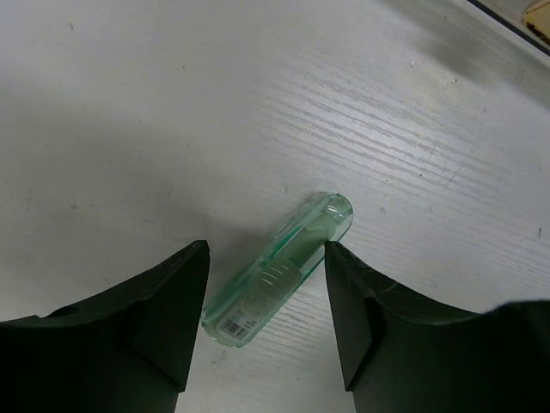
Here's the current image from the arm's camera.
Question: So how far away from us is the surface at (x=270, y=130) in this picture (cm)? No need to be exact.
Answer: Depth: 15 cm.

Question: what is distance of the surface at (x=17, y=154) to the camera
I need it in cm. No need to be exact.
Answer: Roughly 14 cm.

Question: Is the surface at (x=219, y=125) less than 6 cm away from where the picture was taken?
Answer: no

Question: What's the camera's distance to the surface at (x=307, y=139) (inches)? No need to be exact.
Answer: 6 in from the camera.

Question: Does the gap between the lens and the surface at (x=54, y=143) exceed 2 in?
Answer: yes

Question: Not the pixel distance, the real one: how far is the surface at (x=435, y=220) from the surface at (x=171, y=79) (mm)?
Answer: Close to 138 mm.

